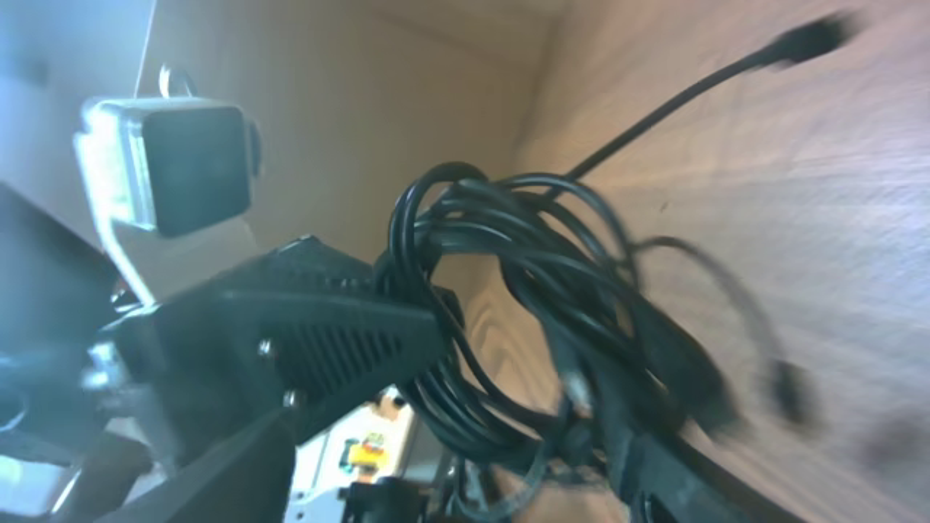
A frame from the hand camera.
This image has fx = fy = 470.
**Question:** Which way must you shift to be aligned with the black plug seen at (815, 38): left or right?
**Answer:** right

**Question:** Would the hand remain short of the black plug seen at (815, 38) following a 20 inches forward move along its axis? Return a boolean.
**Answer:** false

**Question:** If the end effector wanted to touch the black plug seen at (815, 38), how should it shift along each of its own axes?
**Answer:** right 7.8 inches, up 3.0 inches and forward 8.7 inches

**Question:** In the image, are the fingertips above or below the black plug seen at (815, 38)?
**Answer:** below

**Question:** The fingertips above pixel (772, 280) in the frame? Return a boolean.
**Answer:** false

